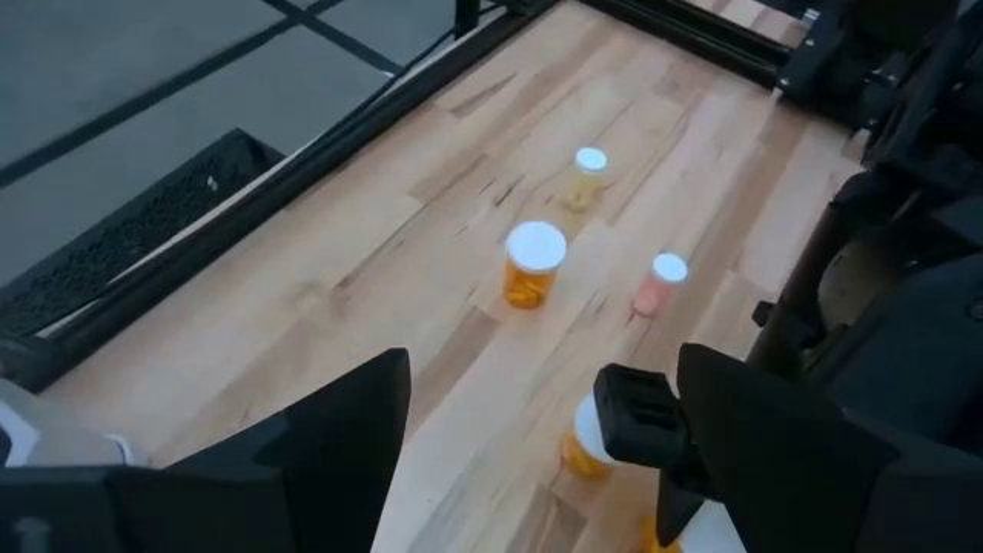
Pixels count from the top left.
Looking at the image, how far left or right of the fingertips is the bottle located at (592,160), in inches? right by 2.9
Looking at the image, how far left or right of the fingertips is the round white cap located at (670,269), in inches? right by 4.8
Still short of the bottle located at (592,160) after the jaws advance 30 in straight ahead? Reply YES or NO. NO
What advance is still needed to bring the fingertips level with the round white cap located at (670,269), in inches? 10.5
